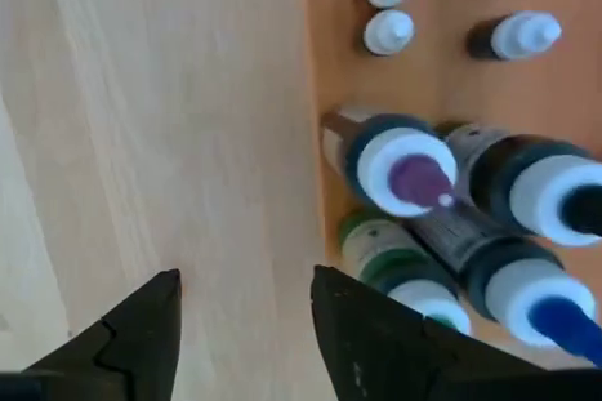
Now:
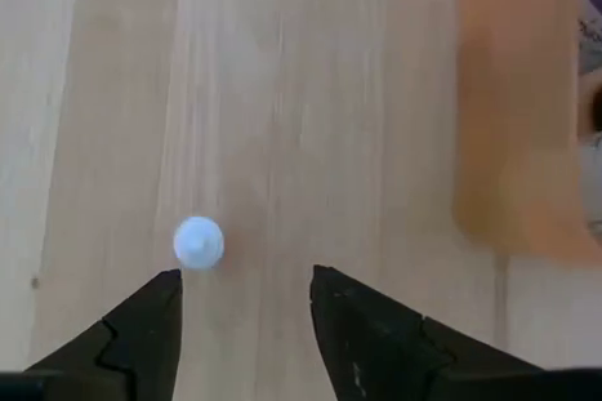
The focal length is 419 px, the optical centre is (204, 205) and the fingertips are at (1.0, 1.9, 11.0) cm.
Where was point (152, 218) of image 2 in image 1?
[125, 281]
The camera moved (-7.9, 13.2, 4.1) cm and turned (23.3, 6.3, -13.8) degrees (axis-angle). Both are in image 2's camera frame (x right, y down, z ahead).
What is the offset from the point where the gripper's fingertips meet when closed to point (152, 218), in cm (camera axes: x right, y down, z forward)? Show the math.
In image 1: (125, 281)
Lens distortion: small
Corrected for the turn = (125, 281) rotated by (-23.3, -6.3, 13.8) degrees = (15, 454)
Parallax in y = 454 − 218 = 236 px
Pixels from centre = 454 − 205 = 249 px
Depth = (focal length × move down − pixels from centre × move ahead) ÷ parallax = (419 × 13.2 − 249 × 4.1) ÷ 236 = (5530.8 − 1020.9) ÷ 236 = 4509.9 ÷ 236 = 19.1 cm
Right of the camera = (x − centre x) × depth ÷ focal length = (152 − 204) × 19.1 ÷ 419 = -2.4 cm
Down from the camera = (y − centre y) × depth ÷ focal length = (218 − 205) × 19.1 ÷ 419 = 0.6 cm
From the fingertips = (right, down, depth) − fingertips = (-2.4, 0.6, 19.1) − (1.0, 1.9, 11.0) = (-3.4, -1.3, 8.1) cm
Would closing now pinch that exact spot? no
